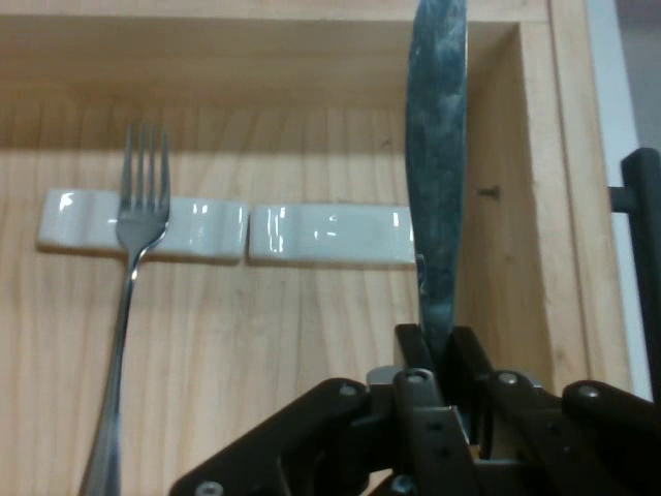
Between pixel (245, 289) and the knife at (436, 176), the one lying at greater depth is pixel (245, 289).
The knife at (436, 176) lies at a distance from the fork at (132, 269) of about 22 centimetres.
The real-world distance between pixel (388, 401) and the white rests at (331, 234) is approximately 21 centimetres.
